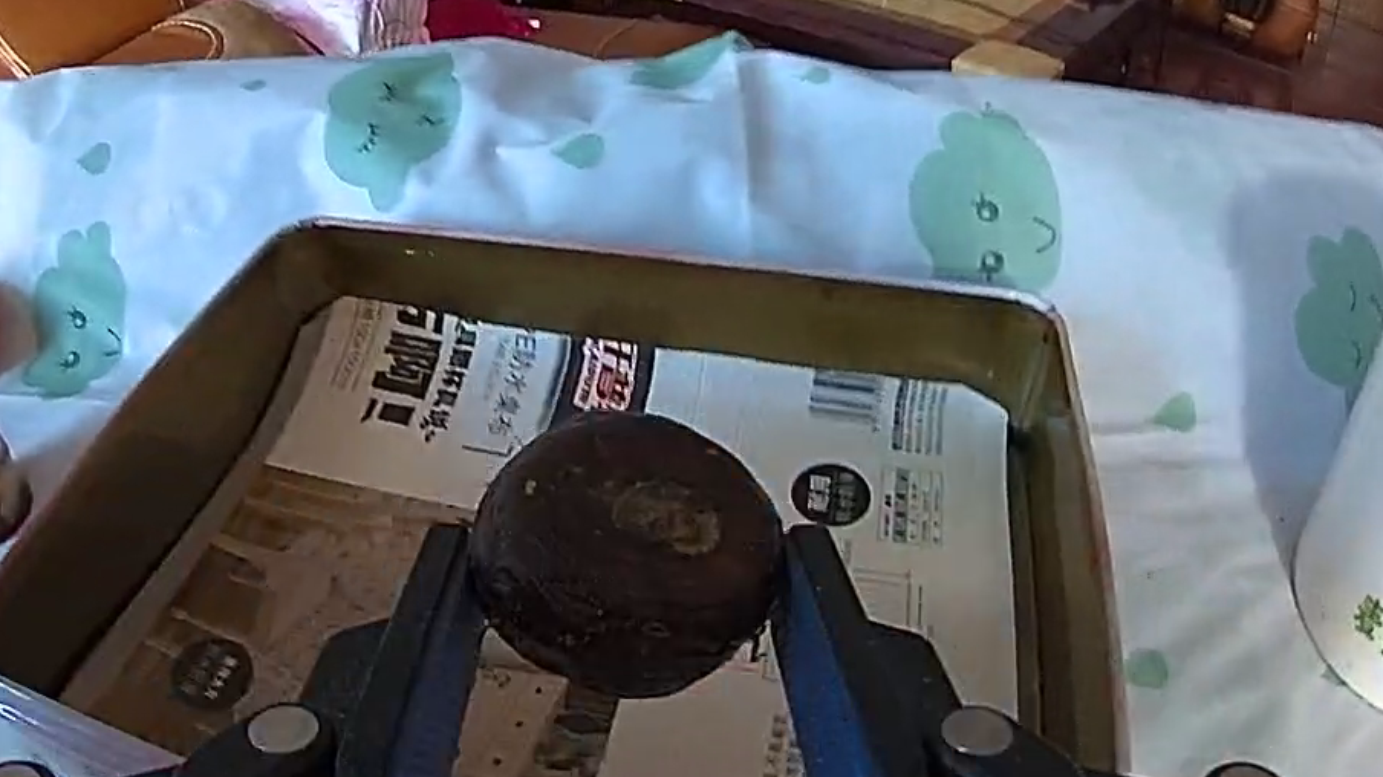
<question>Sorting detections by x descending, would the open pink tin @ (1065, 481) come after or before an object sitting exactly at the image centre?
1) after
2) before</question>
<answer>2</answer>
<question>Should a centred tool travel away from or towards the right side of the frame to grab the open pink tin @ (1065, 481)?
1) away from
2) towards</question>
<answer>2</answer>
